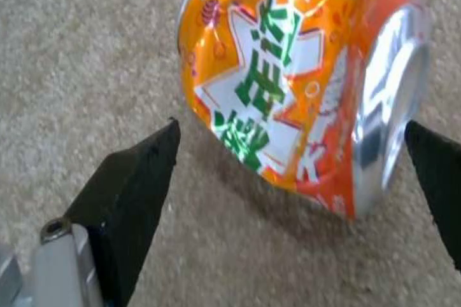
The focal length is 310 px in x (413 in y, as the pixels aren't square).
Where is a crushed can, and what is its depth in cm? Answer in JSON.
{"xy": [299, 74], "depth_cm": 12.9}
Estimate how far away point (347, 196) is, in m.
0.112
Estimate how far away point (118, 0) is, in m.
0.206
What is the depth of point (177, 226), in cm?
15.4
